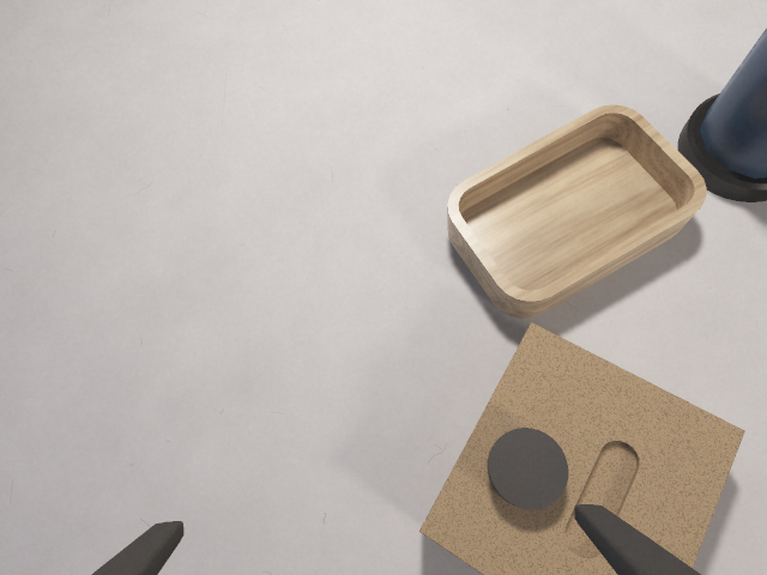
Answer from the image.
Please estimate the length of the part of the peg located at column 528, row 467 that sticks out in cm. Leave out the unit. 1.5
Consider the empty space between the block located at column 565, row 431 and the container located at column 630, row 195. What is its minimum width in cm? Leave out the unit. 1.5
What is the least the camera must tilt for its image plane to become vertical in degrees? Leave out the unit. 68
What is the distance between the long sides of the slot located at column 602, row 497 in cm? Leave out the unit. 2.1
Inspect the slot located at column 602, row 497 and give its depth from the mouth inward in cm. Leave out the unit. 0.5
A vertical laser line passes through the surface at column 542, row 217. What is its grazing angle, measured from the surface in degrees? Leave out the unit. 90
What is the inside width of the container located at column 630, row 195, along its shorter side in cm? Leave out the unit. 9.0
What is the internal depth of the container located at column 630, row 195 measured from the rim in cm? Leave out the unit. 2.9
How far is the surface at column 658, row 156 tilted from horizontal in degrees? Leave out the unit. 89
